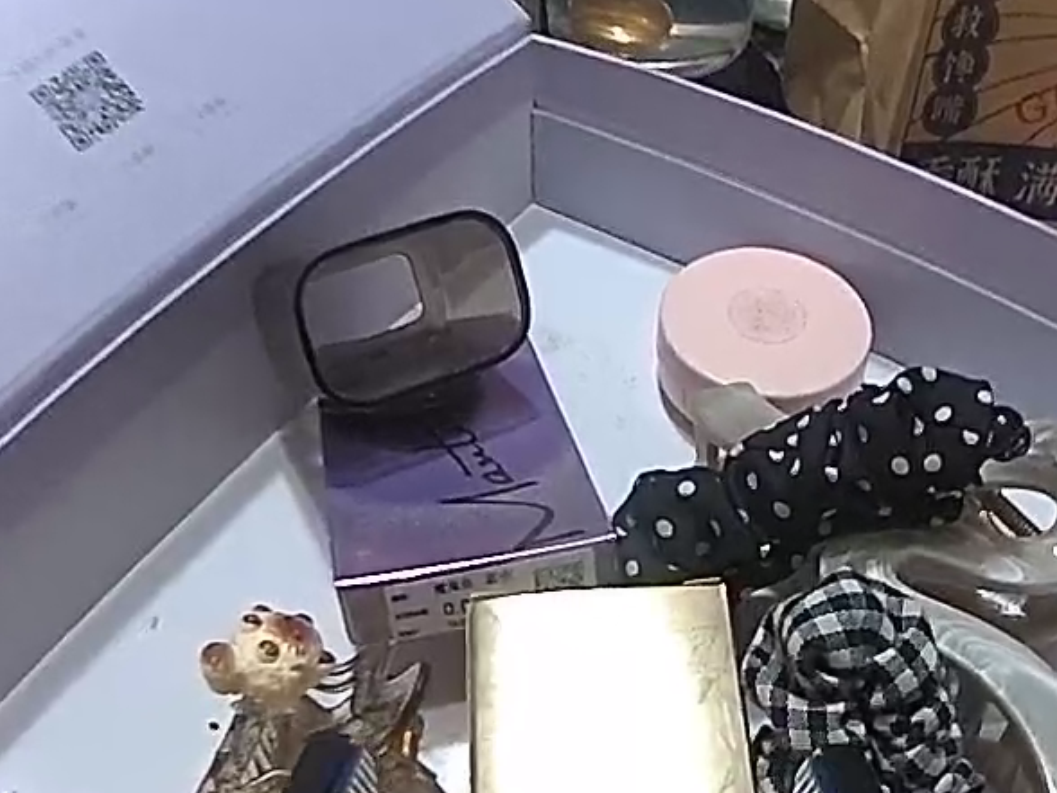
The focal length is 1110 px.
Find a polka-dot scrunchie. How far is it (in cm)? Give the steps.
Pixel: (817, 461)
Edges: (600, 570), (1017, 411)
Span in pixels = sqrt((1017 - 600)^2 + (570 - 411)^2) = 446 px
Physical span: about 8.1 cm
Distance from the camera = focal length * physical span / span in pixels = 1110 * 8.1 / 446 = 20.2 cm
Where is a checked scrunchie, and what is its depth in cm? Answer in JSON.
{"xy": [865, 700], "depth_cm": 16.7}
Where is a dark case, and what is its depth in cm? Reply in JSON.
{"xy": [396, 315], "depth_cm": 20.0}
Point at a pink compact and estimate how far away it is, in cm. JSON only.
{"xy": [761, 320], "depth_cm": 25.1}
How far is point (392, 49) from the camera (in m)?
0.248
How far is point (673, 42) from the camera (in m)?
0.357
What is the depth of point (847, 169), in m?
0.246
